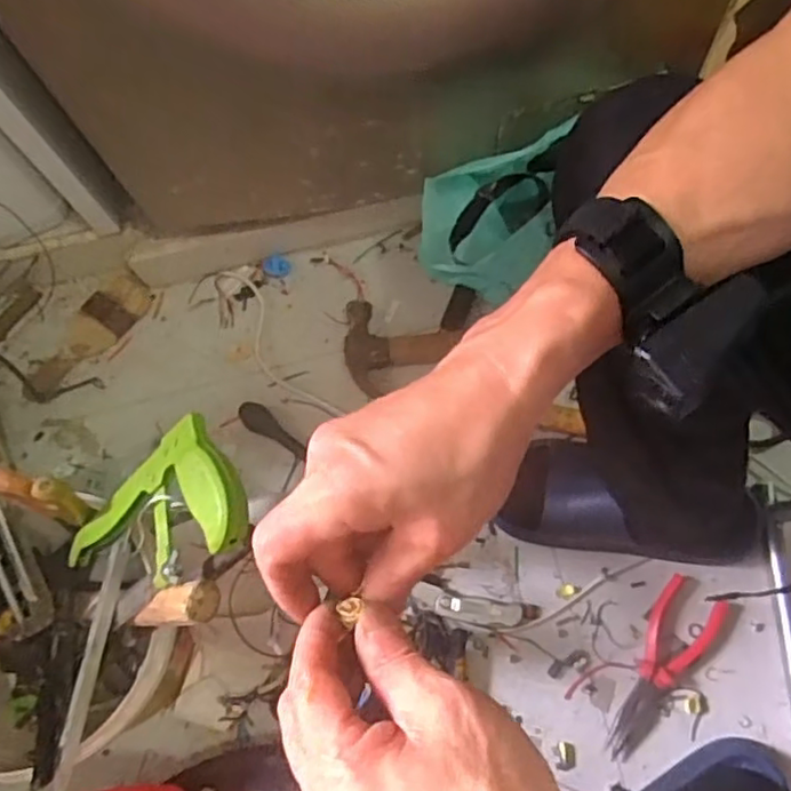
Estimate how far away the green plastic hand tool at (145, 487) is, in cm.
55.6
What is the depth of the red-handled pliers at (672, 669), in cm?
71.1
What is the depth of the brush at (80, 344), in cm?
83.7
